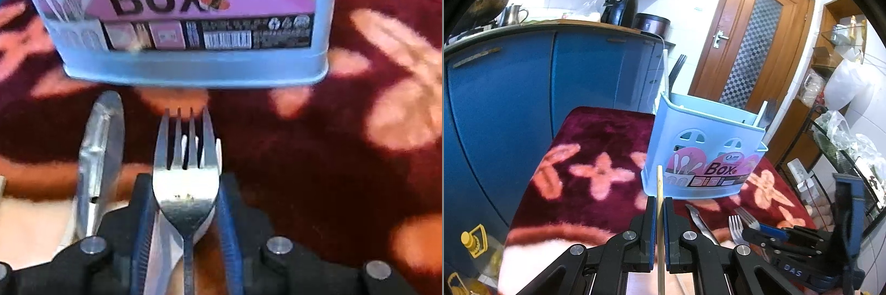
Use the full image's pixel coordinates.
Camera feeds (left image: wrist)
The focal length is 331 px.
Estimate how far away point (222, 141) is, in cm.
17.4
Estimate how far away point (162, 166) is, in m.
0.151
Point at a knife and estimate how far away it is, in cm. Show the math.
Location: (98, 162)
Edges: (78, 164), (121, 166)
Apparent size = √((121 − 78)² + (166 − 164)²) = 43 px
Real size ≈ 2.3 cm
Distance from the camera = focal length × real size ÷ apparent size = 331 × 2.3 ÷ 43 = 17.7 cm
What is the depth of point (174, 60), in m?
0.199
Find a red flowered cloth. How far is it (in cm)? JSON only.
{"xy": [424, 157], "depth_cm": 14.2}
